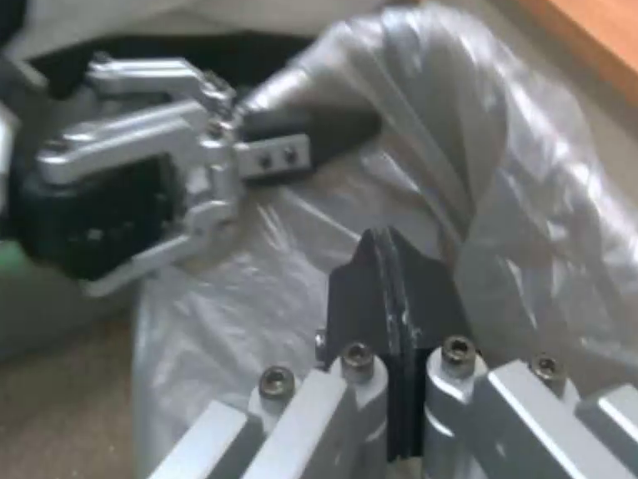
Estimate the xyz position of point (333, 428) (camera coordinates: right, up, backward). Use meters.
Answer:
(0.003, -0.026, -0.074)

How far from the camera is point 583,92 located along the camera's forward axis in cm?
27.1

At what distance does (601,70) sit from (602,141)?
1.40 inches

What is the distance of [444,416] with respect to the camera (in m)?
0.088

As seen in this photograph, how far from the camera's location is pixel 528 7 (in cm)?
29.4

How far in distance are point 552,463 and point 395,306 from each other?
0.049m

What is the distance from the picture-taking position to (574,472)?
0.058 metres

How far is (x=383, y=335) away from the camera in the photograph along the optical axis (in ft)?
0.325

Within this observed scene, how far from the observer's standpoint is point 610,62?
0.250 metres

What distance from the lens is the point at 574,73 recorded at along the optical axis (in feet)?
0.903

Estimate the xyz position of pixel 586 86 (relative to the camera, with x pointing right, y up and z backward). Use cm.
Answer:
(18.6, 8.0, -26.8)

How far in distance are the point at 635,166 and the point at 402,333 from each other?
9.55 inches

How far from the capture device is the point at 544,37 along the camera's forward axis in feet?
0.963

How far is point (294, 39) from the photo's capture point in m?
0.473

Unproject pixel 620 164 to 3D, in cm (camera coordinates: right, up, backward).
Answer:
(20.3, 3.8, -25.6)
